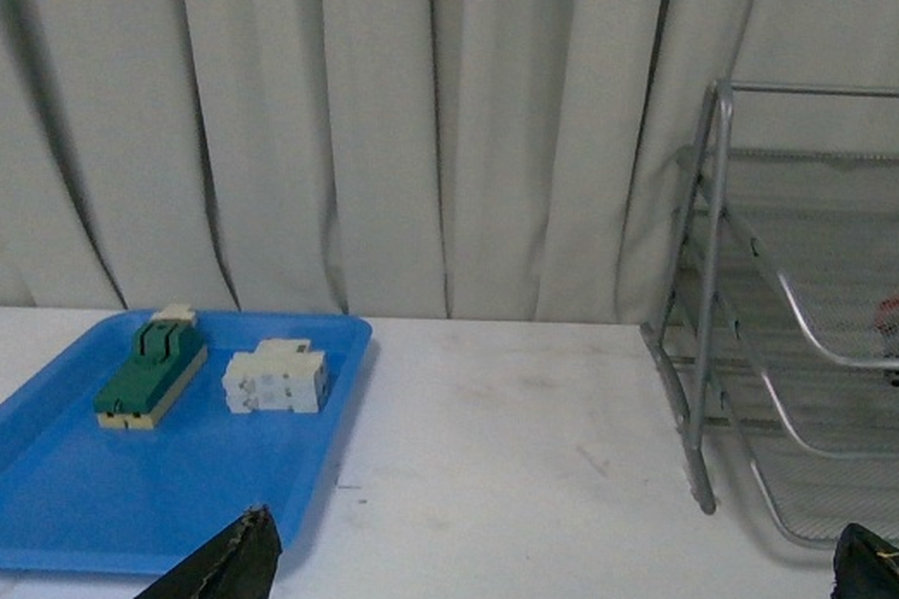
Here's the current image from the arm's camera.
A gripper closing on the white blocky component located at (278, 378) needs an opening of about 0.082 m.
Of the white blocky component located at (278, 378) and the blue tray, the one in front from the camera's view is the blue tray.
